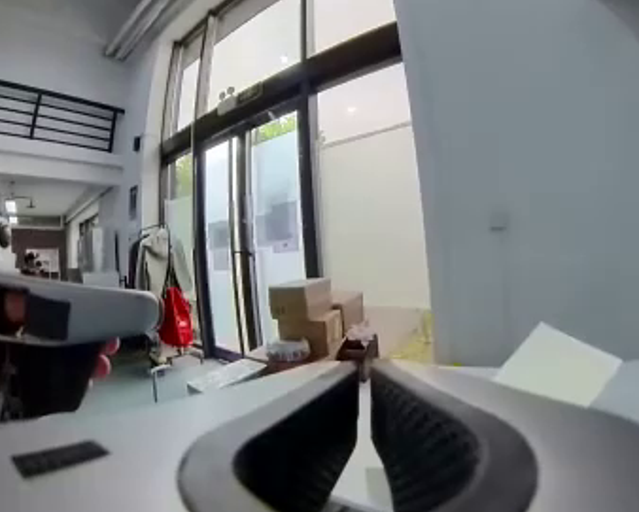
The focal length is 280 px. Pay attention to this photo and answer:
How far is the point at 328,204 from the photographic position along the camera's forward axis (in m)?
2.174

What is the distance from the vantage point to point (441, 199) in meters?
1.345

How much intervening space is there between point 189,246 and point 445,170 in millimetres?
3030

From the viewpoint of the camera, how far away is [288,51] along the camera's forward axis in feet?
7.712

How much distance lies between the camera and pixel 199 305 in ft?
10.473

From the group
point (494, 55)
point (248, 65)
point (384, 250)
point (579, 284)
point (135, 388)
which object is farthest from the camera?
point (248, 65)

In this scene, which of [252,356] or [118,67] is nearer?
[252,356]

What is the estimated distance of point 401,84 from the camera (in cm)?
174.6

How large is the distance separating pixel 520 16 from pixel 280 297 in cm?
197.1

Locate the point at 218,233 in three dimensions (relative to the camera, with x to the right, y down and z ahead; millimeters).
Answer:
(-1074, -226, 2984)

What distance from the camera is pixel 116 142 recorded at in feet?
13.821

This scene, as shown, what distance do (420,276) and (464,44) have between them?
1.428 m

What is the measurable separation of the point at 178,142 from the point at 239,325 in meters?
2.500

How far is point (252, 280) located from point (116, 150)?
381.2cm

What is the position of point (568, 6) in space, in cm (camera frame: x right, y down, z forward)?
(126.7, -127.8, 80.5)

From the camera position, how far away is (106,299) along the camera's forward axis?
5.46 inches

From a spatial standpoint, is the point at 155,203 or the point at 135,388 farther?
the point at 155,203

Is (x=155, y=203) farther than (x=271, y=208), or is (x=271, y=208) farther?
(x=155, y=203)

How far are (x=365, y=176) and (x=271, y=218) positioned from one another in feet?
3.141

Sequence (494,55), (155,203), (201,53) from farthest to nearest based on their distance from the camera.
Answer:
(155,203) → (201,53) → (494,55)

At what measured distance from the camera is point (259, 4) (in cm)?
263.8

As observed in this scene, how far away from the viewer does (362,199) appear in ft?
6.542

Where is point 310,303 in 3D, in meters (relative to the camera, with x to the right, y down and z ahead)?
(-0.043, 0.230, 1.395)
